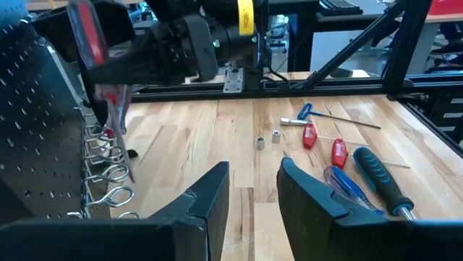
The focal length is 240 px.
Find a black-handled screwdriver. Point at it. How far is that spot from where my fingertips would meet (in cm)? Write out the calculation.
Where the fingertips would meet: pixel (255, 173), depth ~ 11.0 cm
Black-handled screwdriver: pixel (377, 175), depth ~ 34.5 cm
Forward = object depth - fingertip depth = 34.5 - 11.0 = 23.5 cm
Right of the fingertips ~ 20.3 cm
Down from the fingertips ~ 4.4 cm
Total distance = sqrt(forward**2 + right**2 + down**2) = sqrt(23.5**2 + 20.3**2 + 4.4**2) = 31.4 cm
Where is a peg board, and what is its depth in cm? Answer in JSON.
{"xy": [26, 148], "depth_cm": 16.6}
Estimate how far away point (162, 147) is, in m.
0.490
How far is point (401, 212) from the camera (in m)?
0.308
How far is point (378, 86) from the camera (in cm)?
61.5
